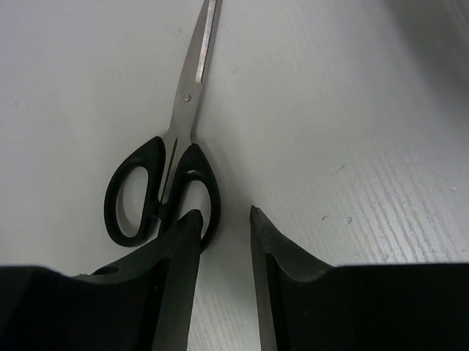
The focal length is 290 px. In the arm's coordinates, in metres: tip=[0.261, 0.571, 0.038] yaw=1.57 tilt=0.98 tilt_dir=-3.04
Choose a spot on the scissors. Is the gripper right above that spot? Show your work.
Scissors: pixel (171, 159)
Spot straight below the gripper: (227, 214)
Gap right in the picture ≈ -0.029 m
Gap up in the picture ≈ 0.030 m
Picture right, in the arm's axes = (cos(yaw), sin(yaw)) = (cos(1.57), sin(1.57)) = (0.001, 1.000)
Picture up, in the arm's axes = (-sin(yaw), cos(yaw)) = (-1.000, 0.001)
Move = gap right × picture right + gap up × picture up = -0.029 × (0.001, 1.000) + 0.030 × (-1.000, 0.001) = (-0.030, -0.029) m
Target = tip + move = (0.261, 0.571) + (-0.030, -0.029) = (0.231, 0.542) m
Length of the move = √((-0.030)² + (-0.029)²) = 0.042 m
Lined up (within 0.02 m)? 0.042 ≥ 0.02, so no
